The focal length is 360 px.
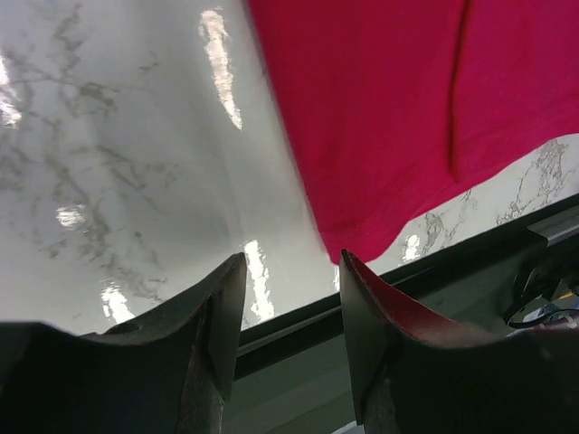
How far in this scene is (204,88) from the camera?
0.12 metres

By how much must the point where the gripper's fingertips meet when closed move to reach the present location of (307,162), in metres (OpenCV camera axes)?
(0.007, -0.042, -0.002)

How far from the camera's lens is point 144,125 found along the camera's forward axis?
117 mm

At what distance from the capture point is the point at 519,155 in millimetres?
213

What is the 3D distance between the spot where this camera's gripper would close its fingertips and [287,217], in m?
0.02

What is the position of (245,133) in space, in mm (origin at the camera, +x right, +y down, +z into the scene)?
(-18, -32, 134)

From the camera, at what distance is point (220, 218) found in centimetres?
14.7

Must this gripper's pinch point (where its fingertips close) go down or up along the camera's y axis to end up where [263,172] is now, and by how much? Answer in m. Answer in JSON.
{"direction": "up", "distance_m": 0.038}

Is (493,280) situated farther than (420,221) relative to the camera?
Yes

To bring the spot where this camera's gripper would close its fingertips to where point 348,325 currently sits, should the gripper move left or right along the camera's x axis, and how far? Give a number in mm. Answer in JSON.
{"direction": "right", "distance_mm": 20}

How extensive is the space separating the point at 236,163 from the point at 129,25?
0.06 meters

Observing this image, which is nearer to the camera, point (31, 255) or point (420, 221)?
point (31, 255)

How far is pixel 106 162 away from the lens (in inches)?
4.63

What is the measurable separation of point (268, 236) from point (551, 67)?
0.573 feet

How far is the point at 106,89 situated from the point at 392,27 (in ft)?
0.34

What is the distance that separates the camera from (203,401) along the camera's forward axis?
0.268ft

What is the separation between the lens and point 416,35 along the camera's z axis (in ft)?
0.46

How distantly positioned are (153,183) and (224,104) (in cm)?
3.9

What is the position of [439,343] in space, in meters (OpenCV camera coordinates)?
(0.024, 0.020, 0.057)

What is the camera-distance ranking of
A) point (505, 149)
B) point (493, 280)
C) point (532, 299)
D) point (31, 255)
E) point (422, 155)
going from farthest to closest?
point (532, 299)
point (493, 280)
point (505, 149)
point (422, 155)
point (31, 255)

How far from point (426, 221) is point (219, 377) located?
0.507 ft

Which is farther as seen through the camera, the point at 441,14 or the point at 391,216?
the point at 391,216

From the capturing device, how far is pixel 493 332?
328 mm

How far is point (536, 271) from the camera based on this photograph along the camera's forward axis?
289 millimetres

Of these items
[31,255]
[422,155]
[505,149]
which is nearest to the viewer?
[31,255]

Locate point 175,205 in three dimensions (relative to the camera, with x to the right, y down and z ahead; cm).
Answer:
(-4.6, -0.5, 13.6)

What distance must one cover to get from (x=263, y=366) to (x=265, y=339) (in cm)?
2.0
